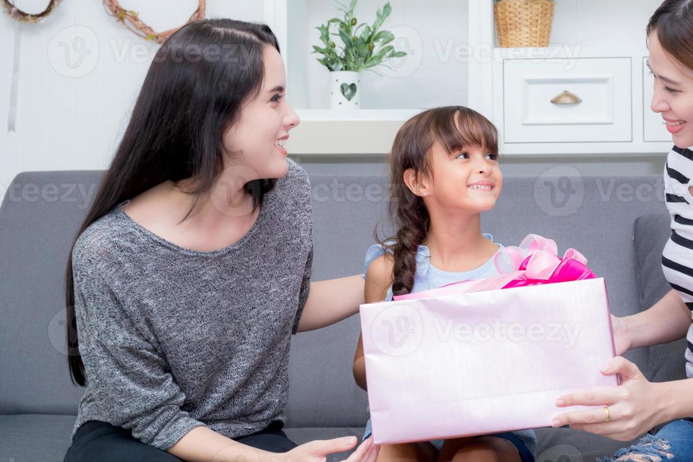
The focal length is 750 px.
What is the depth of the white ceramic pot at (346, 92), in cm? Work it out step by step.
Endpoints: (344, 70), (344, 109)
True size ≈ 11.1 cm
Size in pixels = 109 - 70 = 39 px
Depth = focal length · true size / size in pixels = 750 · 11.1 / 39 = 213.5 cm
